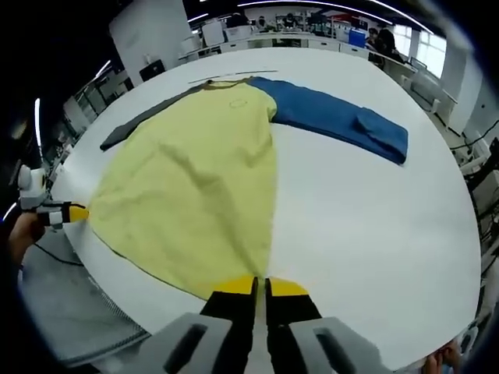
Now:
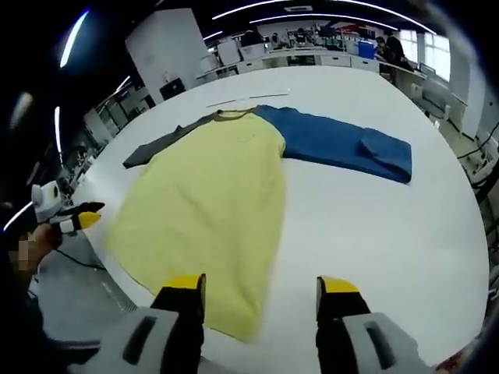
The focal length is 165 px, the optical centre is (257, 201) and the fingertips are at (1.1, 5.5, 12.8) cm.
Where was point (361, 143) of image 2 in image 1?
[358, 120]
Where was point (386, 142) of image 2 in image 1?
[383, 124]
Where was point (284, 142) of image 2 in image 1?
[276, 108]
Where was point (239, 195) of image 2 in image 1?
[231, 155]
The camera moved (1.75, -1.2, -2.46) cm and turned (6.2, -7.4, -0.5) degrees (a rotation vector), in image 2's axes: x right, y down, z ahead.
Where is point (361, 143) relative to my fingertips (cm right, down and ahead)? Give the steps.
Same point in image 1: (358, 120)
Lens distortion: too large to triangulate
Depth by eye: about 21.0 cm
Right of the camera: about 16.5 cm
Down from the camera: about -9.1 cm
From the fingertips = (right, down, depth) - fingertips = (16.5, -9.1, 21.0) - (1.1, 5.5, 12.8) = (15.4, -14.6, 8.2) cm
Would the fingertips close on that exact spot? no
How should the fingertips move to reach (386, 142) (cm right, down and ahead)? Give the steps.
Same point in image 1: (383, 124)
Lens distortion: too large to triangulate
Depth by eye: about 20.0 cm
Right of the camera: about 21.5 cm
Down from the camera: about -9.7 cm
From the fingertips = (right, down, depth) - fingertips = (21.5, -9.7, 20.0) - (1.1, 5.5, 12.8) = (20.4, -15.2, 7.2) cm
Would the fingertips close on that exact spot? no
